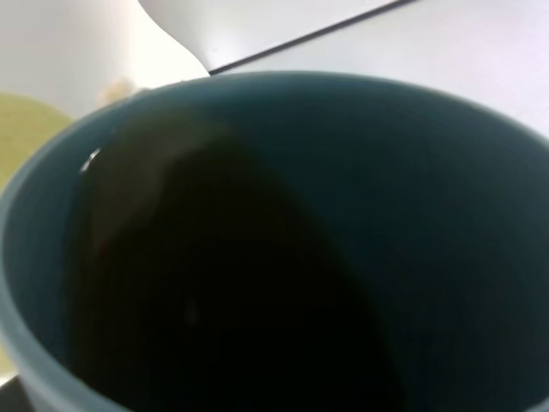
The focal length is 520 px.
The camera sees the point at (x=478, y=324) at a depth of 11.3 centimetres.
